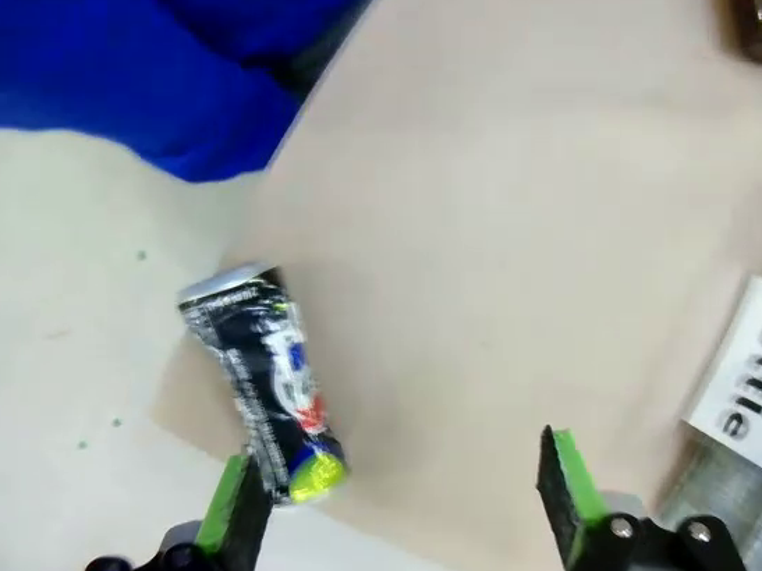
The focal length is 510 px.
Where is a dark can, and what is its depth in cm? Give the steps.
Pixel: (263, 385)
Endpoints: (221, 274), (326, 492)
Size in the image = sqrt((326 - 221)**2 + (492 - 274)**2) = 242 px
Real size ~ 10.8 cm
Depth = focal length * real size / size in the image = 510 * 10.8 / 242 = 22.8 cm
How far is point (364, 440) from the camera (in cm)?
26.9
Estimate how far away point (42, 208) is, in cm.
104.5
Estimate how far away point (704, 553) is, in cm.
7.5
